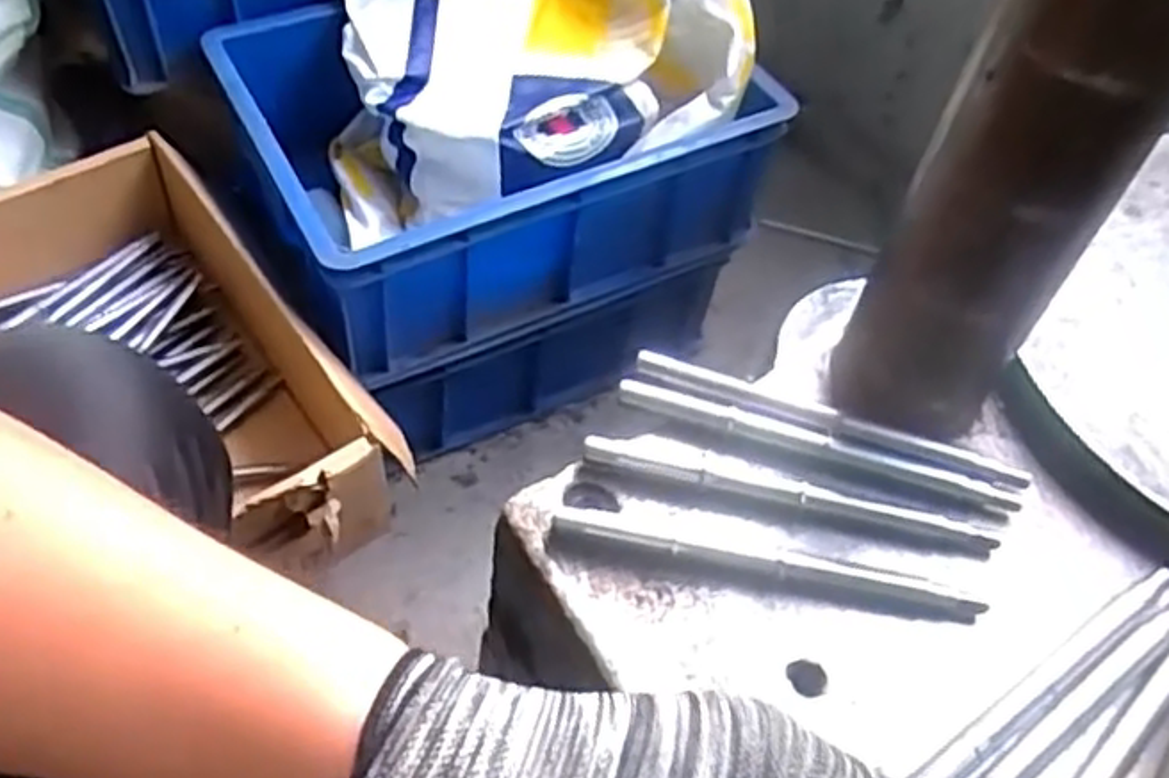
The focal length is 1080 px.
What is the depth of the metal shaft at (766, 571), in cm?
41.1
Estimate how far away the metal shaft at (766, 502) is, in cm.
43.0
